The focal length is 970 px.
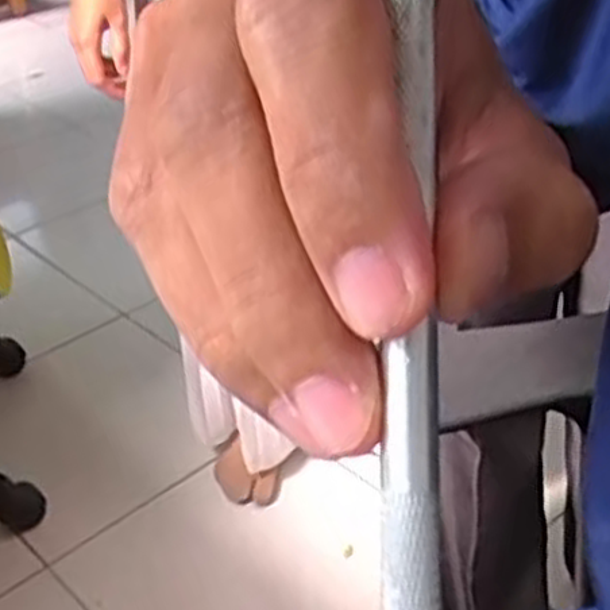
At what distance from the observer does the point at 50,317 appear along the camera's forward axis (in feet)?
5.38

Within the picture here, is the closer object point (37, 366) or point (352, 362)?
point (352, 362)

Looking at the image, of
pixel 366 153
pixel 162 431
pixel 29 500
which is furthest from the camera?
pixel 162 431

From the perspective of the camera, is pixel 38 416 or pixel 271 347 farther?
pixel 38 416

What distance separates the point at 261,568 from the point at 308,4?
1.16 meters

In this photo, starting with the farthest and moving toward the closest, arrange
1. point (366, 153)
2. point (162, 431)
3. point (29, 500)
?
point (162, 431), point (29, 500), point (366, 153)

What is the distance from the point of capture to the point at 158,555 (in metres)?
1.24

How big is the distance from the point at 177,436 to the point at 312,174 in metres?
1.31

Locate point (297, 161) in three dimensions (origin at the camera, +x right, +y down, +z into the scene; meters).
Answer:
(-0.001, -0.018, 0.122)

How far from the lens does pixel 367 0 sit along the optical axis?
123 millimetres

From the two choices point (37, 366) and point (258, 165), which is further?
point (37, 366)

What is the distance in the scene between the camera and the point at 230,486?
1.33 m

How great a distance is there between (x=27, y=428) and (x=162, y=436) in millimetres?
199

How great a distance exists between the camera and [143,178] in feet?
0.47

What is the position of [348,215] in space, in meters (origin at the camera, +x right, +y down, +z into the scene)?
(0.005, -0.011, 0.119)

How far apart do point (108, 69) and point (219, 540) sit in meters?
0.61

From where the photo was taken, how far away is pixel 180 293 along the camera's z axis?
143 mm

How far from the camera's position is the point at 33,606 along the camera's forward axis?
116.7 centimetres

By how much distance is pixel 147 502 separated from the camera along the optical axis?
130.3 centimetres

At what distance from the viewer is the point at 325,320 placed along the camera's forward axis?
0.13 meters

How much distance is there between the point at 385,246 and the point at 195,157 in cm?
3.1

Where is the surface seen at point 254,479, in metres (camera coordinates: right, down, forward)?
(-0.068, 0.234, 1.307)

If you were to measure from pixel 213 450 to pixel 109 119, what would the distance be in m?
1.39
